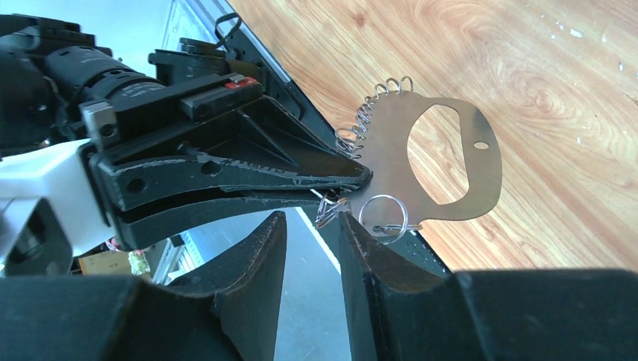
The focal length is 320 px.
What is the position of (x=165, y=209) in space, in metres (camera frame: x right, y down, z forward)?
(-0.073, 0.015, 0.156)

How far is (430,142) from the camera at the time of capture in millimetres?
322

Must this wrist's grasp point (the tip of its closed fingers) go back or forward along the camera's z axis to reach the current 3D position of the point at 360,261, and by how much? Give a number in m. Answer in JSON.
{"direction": "back", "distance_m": 0.061}

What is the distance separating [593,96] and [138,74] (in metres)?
0.314

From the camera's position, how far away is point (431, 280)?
72mm

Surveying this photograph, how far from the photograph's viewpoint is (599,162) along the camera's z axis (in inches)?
9.32

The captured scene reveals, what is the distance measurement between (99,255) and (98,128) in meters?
4.161

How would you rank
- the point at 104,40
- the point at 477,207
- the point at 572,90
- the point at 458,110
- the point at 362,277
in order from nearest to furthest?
the point at 362,277, the point at 477,207, the point at 572,90, the point at 458,110, the point at 104,40

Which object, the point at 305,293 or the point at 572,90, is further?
the point at 305,293

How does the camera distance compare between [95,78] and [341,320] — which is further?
[341,320]

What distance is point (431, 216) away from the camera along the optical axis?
0.506 ft

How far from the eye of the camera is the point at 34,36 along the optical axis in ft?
0.688

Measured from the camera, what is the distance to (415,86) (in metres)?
0.324

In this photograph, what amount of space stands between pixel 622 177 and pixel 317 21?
33.4 cm

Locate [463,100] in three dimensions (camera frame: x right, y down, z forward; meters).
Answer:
(0.135, -0.072, 0.294)

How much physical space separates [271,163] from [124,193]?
0.070 meters

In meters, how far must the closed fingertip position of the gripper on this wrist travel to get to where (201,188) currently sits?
0.052

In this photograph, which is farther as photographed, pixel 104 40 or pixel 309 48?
pixel 104 40

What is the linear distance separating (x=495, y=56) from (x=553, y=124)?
7.3 centimetres

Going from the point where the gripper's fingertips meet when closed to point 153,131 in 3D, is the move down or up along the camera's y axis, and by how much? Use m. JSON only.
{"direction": "up", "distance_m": 0.041}

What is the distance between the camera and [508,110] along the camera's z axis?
0.272 m

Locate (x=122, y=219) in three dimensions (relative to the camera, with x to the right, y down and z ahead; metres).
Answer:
(-0.090, 0.019, 0.148)

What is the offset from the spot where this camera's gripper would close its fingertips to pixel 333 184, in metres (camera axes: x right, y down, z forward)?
(0.015, -0.015, 0.020)

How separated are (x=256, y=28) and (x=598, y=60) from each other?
0.404m

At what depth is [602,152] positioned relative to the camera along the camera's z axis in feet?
0.771

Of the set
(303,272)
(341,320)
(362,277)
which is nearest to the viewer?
(362,277)

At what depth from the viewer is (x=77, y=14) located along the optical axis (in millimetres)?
552
